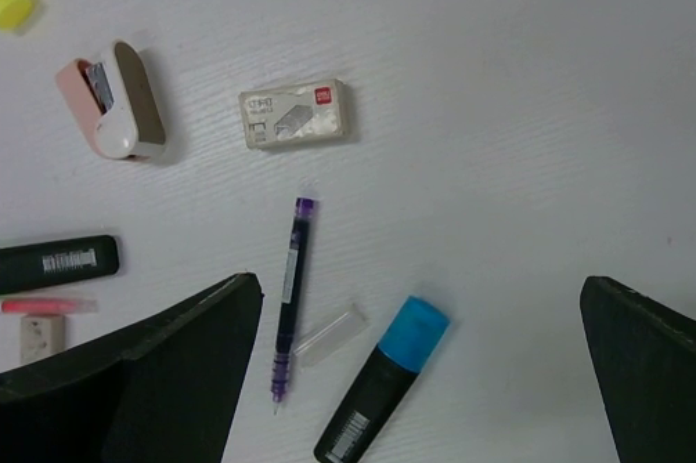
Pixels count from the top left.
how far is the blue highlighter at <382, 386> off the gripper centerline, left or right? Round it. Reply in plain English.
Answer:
I need to move sideways to line up with the blue highlighter at <382, 386>, and the move is 2 cm left.
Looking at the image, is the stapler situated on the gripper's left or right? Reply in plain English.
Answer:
In this image, the stapler sits on the gripper's left.
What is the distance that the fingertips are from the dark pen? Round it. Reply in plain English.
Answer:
Straight-line range from the fingertips to the dark pen: 17 cm.
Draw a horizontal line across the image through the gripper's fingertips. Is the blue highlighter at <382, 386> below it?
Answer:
Yes.
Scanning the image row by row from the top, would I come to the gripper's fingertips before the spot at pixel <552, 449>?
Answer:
Yes.
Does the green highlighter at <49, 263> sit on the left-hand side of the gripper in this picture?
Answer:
yes
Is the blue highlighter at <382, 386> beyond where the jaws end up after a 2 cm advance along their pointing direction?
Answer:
yes
